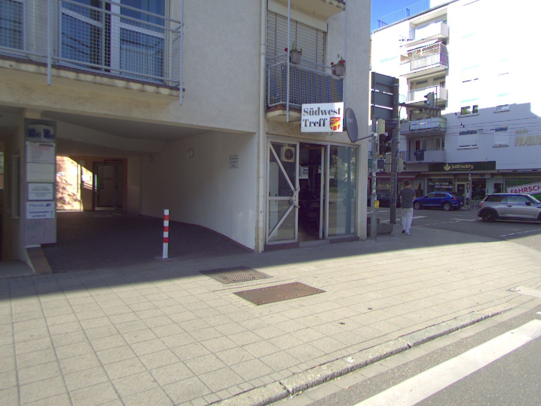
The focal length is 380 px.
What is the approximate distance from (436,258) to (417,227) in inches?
281

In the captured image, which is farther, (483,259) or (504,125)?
(504,125)

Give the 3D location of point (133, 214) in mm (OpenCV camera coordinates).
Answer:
(-5186, 434, 14523)

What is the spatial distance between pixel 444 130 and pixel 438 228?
2311cm

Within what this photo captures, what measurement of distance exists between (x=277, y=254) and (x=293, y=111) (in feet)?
9.96

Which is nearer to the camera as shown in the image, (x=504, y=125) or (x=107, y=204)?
(x=107, y=204)

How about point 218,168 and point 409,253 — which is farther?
point 218,168

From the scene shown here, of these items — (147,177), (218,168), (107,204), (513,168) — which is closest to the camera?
(218,168)

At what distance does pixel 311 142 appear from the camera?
10.5 m

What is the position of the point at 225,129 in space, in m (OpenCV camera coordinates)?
(-0.99, -1.55, 8.40)

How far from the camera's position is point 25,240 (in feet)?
23.8

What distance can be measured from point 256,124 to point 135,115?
2717 mm

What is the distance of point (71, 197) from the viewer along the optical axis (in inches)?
681

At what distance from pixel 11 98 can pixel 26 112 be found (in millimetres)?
1561

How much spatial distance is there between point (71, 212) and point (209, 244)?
30.5 ft

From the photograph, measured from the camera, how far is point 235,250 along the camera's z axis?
8.59 meters

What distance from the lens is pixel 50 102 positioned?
6083 millimetres

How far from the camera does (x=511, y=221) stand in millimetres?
18475

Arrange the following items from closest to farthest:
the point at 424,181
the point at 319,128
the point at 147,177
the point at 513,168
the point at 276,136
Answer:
the point at 319,128
the point at 276,136
the point at 147,177
the point at 513,168
the point at 424,181

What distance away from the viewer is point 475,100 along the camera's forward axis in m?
33.0

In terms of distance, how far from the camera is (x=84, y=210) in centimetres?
1685

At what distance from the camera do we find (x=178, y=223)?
11.6m

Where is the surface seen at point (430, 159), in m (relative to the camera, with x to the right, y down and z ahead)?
(14.49, -3.80, 34.76)
